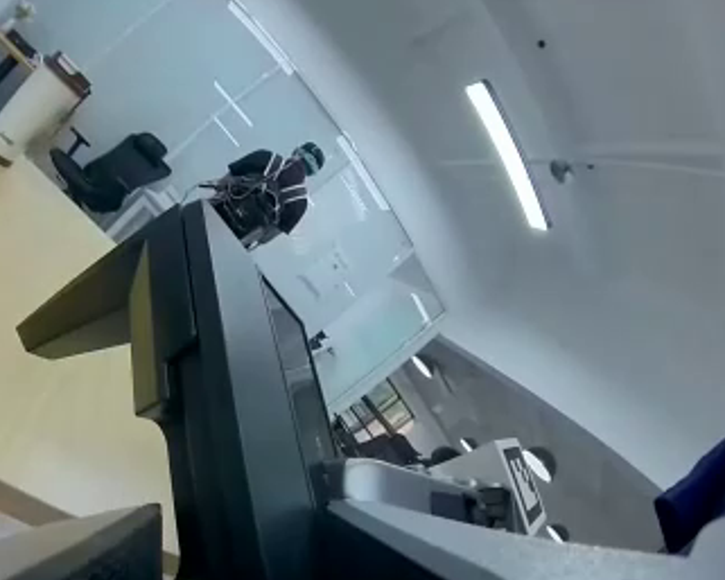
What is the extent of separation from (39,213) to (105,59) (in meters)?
2.965

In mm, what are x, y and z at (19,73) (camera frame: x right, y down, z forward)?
(-2442, -1918, 1607)

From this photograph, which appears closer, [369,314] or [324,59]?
[324,59]

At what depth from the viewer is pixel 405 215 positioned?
374.5cm

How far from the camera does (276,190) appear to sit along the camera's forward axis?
184.7 cm

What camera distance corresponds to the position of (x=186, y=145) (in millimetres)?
2582

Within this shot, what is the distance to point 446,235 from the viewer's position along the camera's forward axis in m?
4.047

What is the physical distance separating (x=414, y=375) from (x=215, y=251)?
5.121m

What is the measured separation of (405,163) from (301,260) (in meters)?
1.483

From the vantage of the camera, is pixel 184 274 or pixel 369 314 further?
pixel 369 314

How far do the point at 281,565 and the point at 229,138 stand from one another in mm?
3226

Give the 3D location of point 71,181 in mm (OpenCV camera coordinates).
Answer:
(-1846, -826, 1704)

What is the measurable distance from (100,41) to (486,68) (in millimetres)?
3121

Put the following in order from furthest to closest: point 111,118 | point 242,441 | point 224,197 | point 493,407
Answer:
point 493,407 → point 111,118 → point 224,197 → point 242,441

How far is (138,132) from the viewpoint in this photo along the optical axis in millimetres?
2351

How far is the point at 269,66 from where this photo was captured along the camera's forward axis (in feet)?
9.206

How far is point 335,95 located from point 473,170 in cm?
144.7

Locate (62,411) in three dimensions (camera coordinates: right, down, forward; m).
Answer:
(-0.229, 0.093, 0.185)

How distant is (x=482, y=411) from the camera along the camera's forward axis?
4646mm

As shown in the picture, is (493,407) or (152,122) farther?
(493,407)

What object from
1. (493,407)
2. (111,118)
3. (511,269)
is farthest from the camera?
(493,407)

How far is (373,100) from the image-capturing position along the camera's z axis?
3343mm

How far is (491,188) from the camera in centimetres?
336.7
